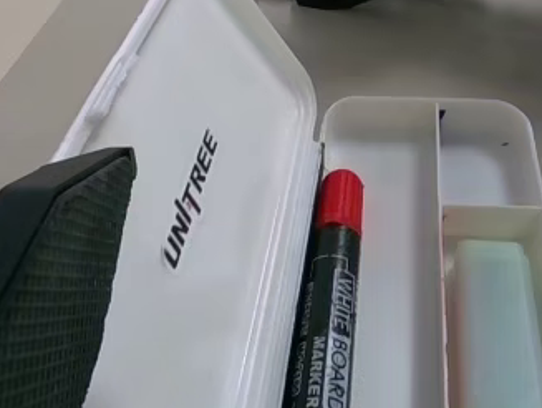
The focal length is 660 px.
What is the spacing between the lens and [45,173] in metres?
0.09

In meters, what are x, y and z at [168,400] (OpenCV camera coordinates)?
(-0.024, 0.046, 0.160)

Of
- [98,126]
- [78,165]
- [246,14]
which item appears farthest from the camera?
[246,14]

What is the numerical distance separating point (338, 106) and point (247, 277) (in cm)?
9.4

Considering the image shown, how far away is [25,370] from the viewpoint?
6.8 cm

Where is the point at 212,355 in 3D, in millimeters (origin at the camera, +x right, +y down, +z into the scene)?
(-15, 39, 178)

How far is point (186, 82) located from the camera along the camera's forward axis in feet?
0.64

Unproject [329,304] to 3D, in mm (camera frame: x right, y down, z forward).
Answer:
(18, 30, 202)

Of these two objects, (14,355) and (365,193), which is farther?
(365,193)

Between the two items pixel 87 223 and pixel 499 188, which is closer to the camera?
pixel 87 223

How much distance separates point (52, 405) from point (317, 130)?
220mm

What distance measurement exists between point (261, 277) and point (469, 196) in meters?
0.09

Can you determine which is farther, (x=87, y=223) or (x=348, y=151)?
(x=348, y=151)

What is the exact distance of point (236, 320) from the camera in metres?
0.19

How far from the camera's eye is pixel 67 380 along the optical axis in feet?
0.26

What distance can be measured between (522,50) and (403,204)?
11.0 cm

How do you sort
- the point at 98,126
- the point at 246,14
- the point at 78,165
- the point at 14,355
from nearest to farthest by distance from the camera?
the point at 14,355 < the point at 78,165 < the point at 98,126 < the point at 246,14

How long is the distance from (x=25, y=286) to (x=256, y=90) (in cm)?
17.3

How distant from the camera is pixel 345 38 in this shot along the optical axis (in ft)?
1.06

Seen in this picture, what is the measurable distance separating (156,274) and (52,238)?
92mm

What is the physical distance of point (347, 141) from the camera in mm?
267

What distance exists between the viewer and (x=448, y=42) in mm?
307

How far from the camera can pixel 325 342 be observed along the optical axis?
0.635 feet
